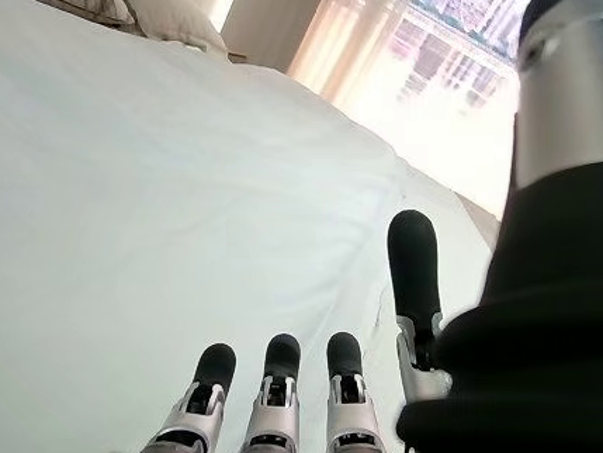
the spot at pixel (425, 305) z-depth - 10.7 cm.
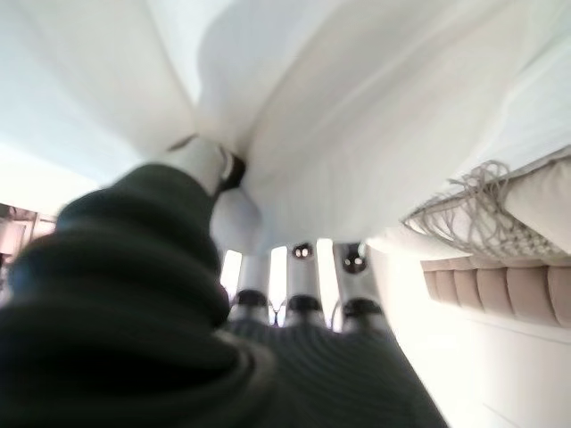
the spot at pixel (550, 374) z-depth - 111.3 cm.
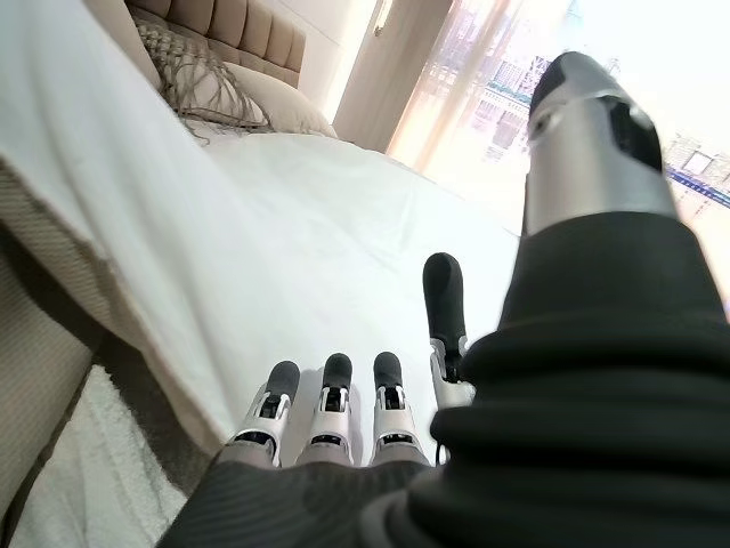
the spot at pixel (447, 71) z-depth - 259.1 cm.
